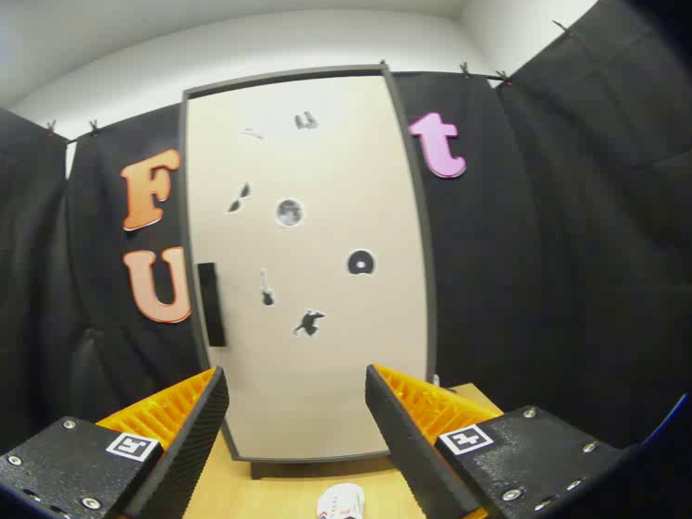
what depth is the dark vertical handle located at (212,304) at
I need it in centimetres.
41.1
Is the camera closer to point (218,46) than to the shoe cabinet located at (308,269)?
No
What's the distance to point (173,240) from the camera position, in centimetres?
92.3
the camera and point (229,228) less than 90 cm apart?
Yes
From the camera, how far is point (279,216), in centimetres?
42.5
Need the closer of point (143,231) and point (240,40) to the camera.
point (143,231)
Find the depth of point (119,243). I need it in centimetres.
90.4
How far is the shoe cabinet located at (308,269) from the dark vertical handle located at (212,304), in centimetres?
15.5
